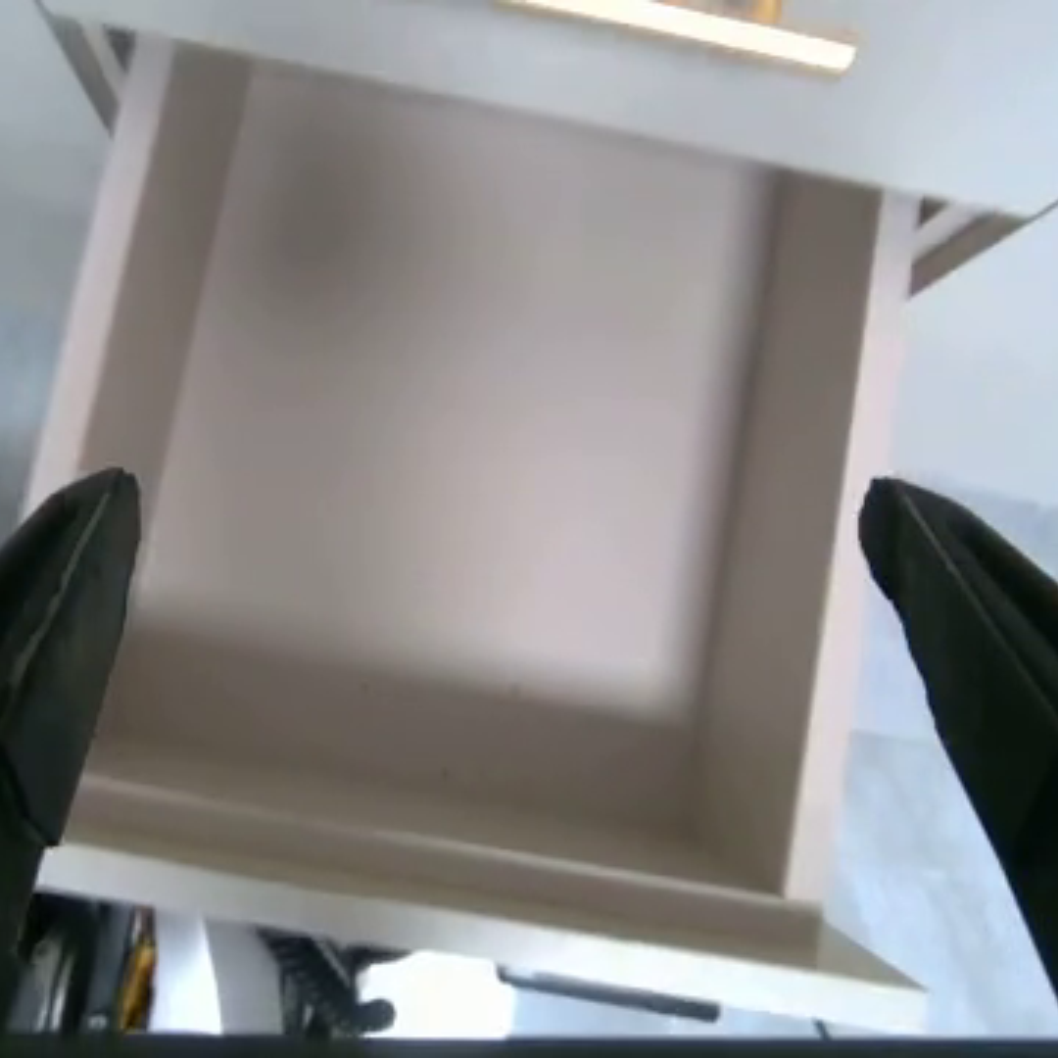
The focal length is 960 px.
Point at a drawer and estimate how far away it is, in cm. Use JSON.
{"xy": [477, 368], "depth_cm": 54.8}
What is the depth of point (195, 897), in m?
0.344
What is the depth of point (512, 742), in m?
0.536
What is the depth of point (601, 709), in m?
0.540
